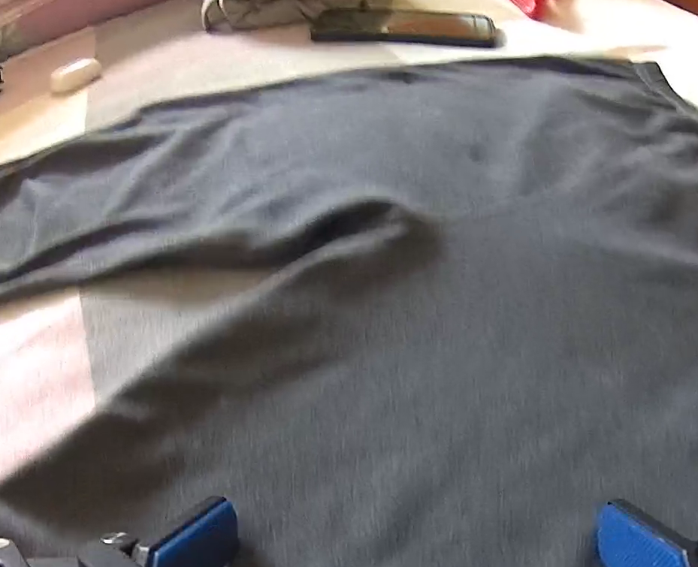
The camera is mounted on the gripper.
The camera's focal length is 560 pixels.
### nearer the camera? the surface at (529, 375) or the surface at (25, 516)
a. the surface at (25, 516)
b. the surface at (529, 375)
a. the surface at (25, 516)

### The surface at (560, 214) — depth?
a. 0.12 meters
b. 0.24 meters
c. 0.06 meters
b. 0.24 meters

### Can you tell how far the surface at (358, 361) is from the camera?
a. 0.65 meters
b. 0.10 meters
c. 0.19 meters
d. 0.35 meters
c. 0.19 meters

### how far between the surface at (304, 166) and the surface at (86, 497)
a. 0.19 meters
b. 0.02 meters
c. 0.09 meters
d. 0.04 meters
a. 0.19 meters

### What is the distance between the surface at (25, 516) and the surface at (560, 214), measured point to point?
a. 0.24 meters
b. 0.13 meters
a. 0.24 meters

